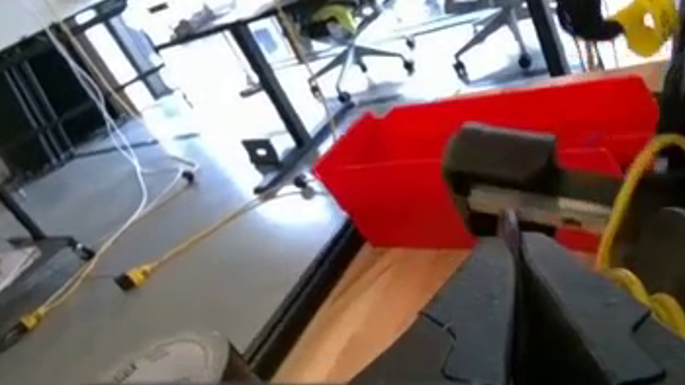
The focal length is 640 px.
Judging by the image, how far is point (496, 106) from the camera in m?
0.555

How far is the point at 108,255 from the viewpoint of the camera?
10.763 ft

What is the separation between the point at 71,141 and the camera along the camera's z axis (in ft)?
15.381

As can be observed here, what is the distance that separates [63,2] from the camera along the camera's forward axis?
3.916 metres

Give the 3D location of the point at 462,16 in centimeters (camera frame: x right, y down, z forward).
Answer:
(62.1, -90.7, 317.2)

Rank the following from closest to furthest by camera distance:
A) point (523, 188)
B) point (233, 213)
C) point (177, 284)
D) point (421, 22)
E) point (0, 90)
point (523, 188), point (177, 284), point (233, 213), point (421, 22), point (0, 90)

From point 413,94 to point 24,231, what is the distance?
7.298ft

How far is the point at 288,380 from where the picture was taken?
1.756ft

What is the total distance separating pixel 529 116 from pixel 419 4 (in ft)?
10.039

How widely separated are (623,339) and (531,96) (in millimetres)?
493

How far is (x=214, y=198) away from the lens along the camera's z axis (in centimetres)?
332.1

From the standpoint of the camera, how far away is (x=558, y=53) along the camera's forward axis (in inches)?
89.88

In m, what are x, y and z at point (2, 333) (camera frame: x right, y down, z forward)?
(-1.406, 0.588, 2.948)

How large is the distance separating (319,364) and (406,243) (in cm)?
14.2

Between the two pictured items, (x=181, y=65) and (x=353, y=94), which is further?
(x=181, y=65)

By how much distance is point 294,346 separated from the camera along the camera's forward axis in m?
0.569

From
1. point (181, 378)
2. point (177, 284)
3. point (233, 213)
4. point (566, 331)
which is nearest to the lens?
point (566, 331)

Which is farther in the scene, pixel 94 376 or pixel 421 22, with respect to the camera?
pixel 421 22

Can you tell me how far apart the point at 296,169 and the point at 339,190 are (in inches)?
99.25

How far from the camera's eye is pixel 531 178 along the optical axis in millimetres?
189

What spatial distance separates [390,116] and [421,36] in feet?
9.874

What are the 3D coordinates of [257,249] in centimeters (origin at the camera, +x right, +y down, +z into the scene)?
(-32.3, 22.2, 261.4)

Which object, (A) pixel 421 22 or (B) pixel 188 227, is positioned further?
(A) pixel 421 22
